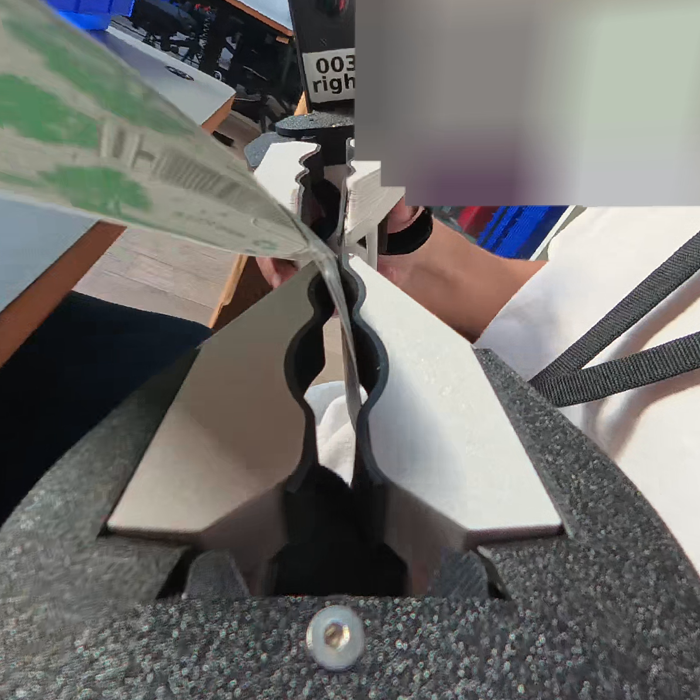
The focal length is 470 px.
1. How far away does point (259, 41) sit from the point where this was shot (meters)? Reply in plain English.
Point (259, 41) sits about 3.02 m away.
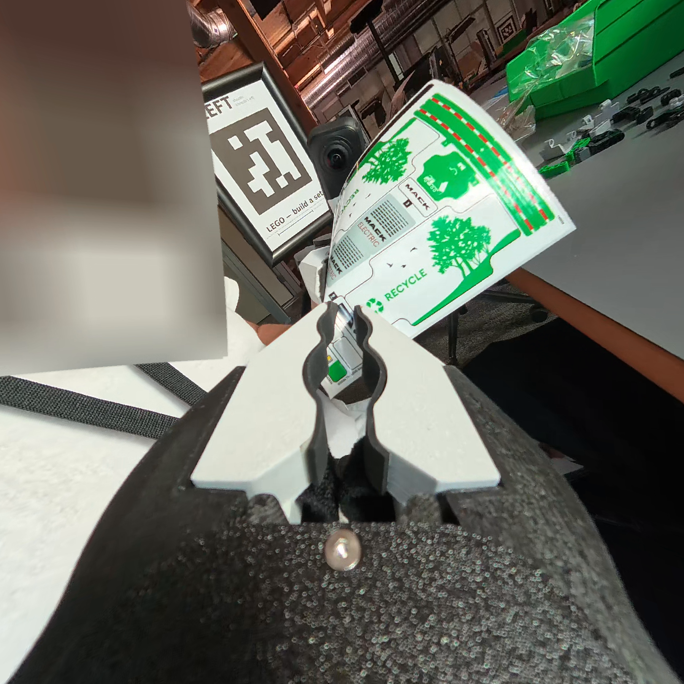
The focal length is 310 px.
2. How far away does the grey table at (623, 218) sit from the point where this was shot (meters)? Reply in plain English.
The grey table at (623, 218) sits about 0.20 m away.
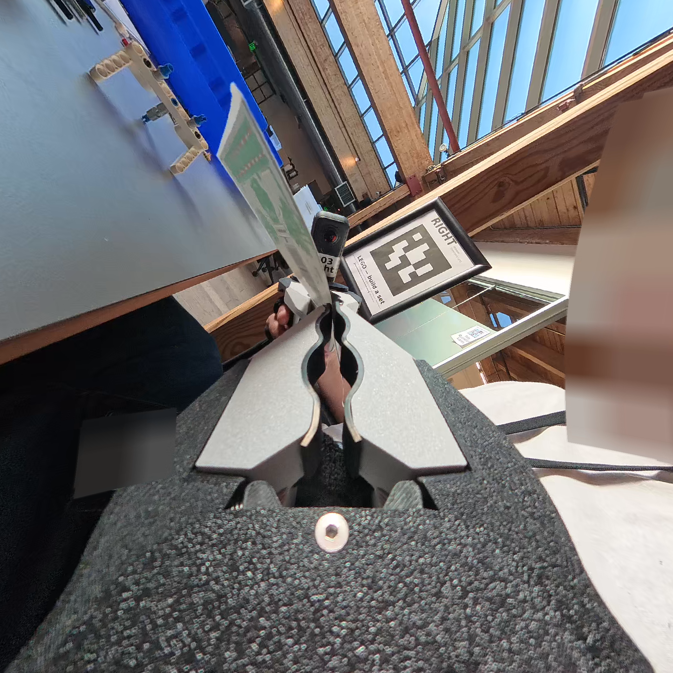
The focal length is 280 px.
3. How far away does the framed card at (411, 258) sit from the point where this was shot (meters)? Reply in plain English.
The framed card at (411, 258) sits about 0.70 m away.
